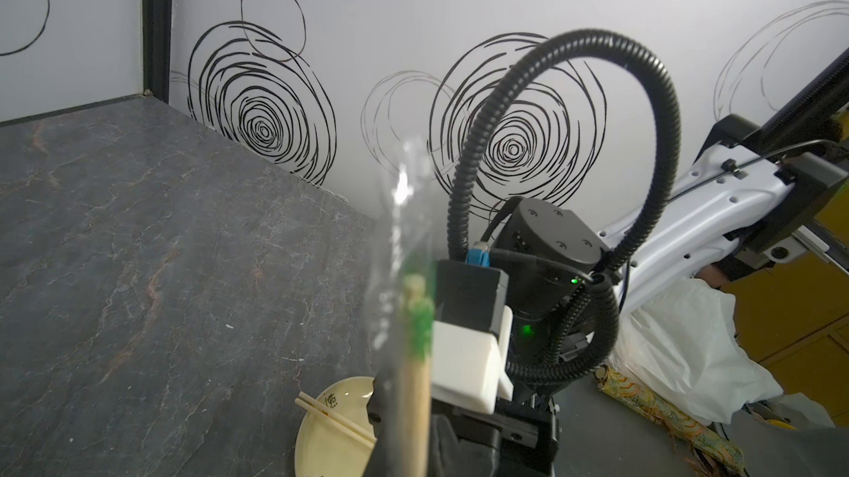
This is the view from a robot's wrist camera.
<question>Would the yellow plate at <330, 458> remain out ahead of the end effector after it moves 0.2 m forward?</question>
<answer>No.</answer>
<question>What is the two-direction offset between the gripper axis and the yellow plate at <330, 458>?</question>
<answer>Left 8 cm, down 23 cm.</answer>
